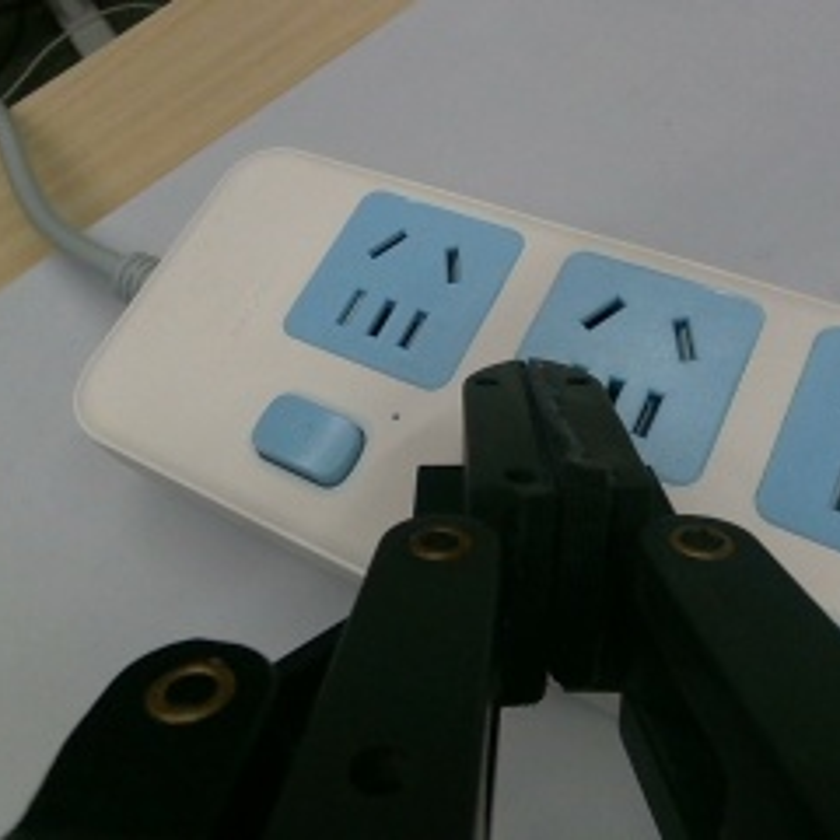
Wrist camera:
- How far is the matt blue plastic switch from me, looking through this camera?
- 4.8 inches
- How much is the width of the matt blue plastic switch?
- 0.4 inches
